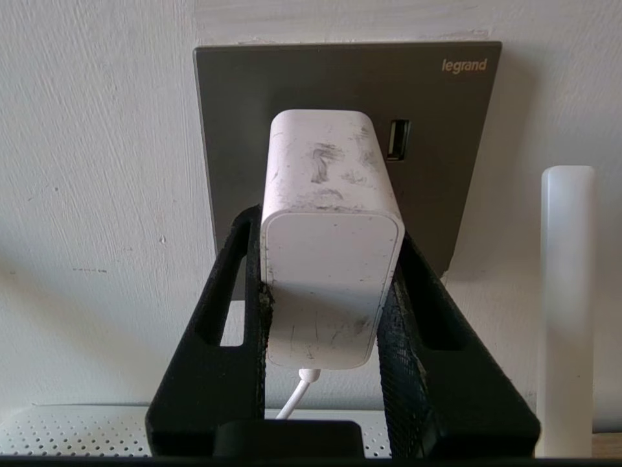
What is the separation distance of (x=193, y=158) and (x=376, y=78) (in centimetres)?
6.2

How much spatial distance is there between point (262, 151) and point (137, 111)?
0.134 ft

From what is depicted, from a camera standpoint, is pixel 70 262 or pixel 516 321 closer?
pixel 70 262

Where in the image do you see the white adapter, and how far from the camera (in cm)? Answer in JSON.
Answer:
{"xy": [331, 285], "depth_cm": 10.0}

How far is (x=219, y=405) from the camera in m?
0.067

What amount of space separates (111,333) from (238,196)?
87 mm

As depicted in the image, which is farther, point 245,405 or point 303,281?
point 303,281

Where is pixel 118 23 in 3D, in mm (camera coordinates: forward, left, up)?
(116, 54, 59)

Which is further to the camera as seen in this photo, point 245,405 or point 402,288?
point 402,288

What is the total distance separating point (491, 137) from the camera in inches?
5.66

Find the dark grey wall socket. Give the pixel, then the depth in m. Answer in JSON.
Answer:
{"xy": [253, 85], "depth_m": 0.120}

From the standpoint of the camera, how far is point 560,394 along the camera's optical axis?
0.115 m

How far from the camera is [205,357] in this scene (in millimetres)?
75

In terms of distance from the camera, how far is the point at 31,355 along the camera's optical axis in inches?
6.78

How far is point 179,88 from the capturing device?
126 millimetres

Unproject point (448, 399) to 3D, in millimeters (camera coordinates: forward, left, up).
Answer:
(71, -22, -27)

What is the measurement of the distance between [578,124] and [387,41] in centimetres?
7.2

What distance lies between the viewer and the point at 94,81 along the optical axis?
4.81 inches

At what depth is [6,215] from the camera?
0.140 meters
